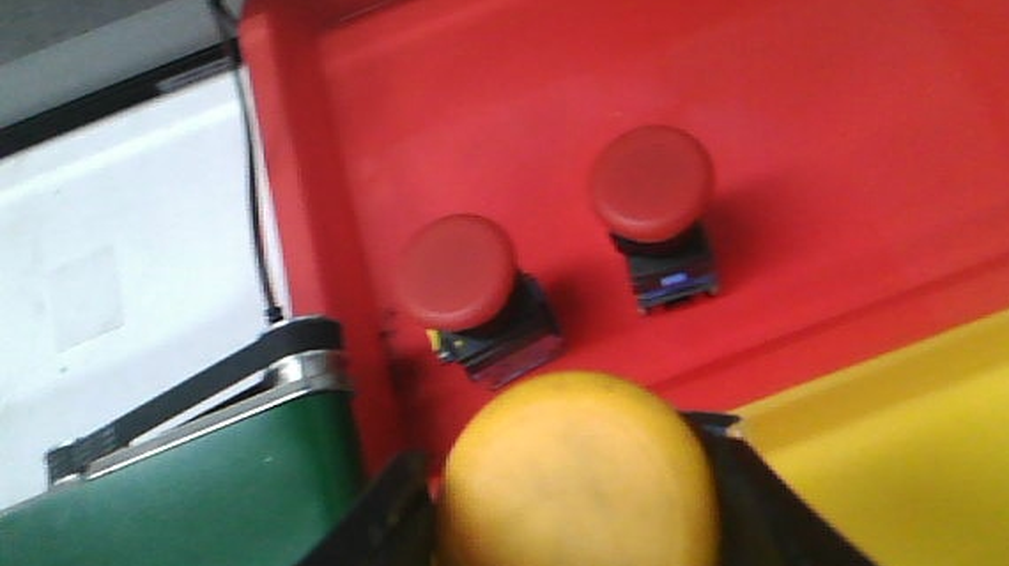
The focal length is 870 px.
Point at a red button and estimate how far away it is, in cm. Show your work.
Position in the image: (650, 179)
Opposite edges: (590, 183), (712, 183)
Span in pixels = 712 − 590 = 122 px
Actual span ≈ 3.7 cm
Depth = focal length × actual span / span in pixels = 870 × 3.7 / 122 = 26.4 cm
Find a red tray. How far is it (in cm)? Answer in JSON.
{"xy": [891, 48], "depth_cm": 35.3}
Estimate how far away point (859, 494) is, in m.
0.291
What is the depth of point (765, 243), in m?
0.330
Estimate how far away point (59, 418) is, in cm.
36.0
